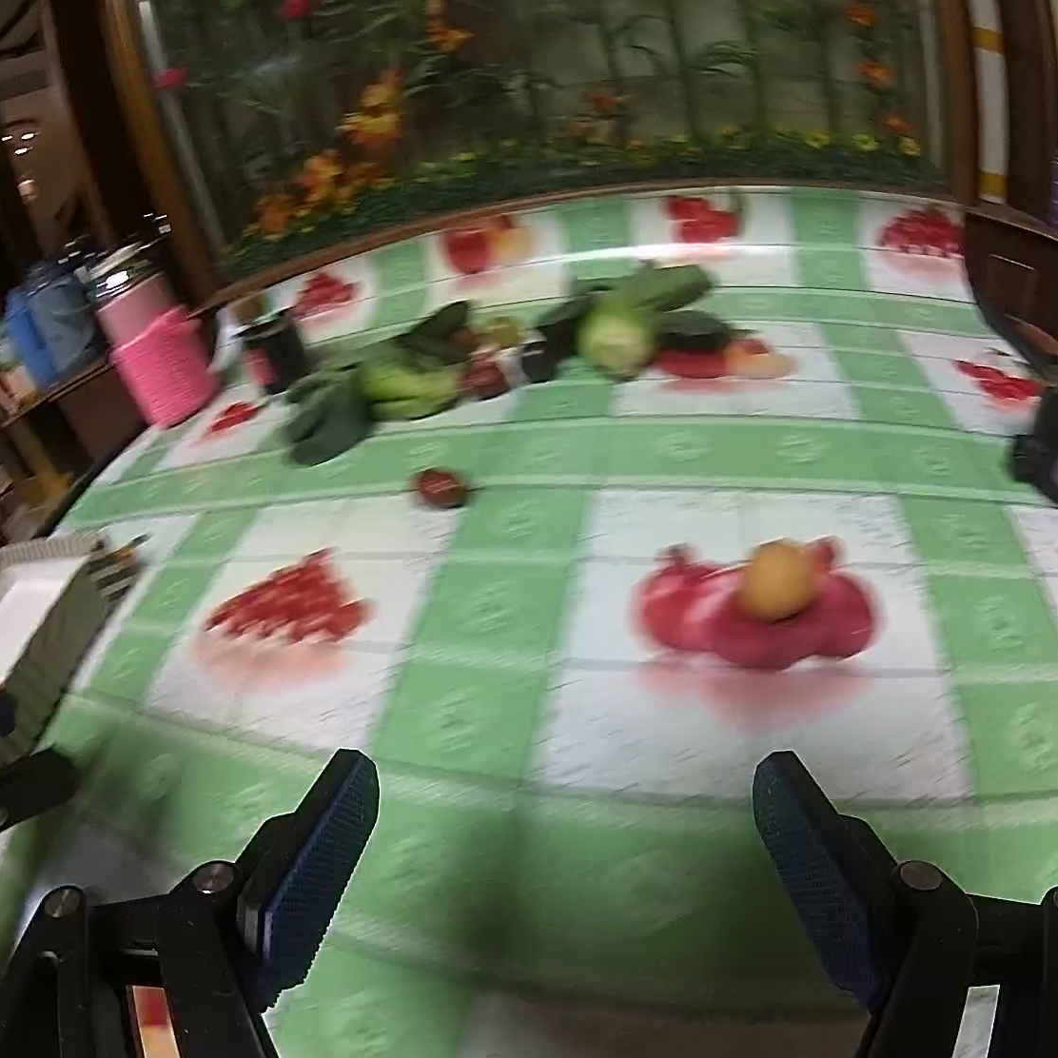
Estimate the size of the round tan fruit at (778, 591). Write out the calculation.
Real size: about 2.7 cm
Opposite edges: (772, 620), (789, 540)
Size in pixels = sqrt((789 - 772)^2 + (620 - 540)^2) = 82 px
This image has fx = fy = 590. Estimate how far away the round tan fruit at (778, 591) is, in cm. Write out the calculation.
Depth = focal length * real size / size in pixels = 590 * 2.7 / 82 = 19.4 cm
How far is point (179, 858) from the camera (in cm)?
16.4
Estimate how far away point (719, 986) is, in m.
0.12
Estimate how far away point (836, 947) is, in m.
0.07
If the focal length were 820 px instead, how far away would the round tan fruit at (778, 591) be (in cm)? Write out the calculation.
Depth = focal length * real size / size in pixels = 820 * 2.7 / 82 = 27.0 cm
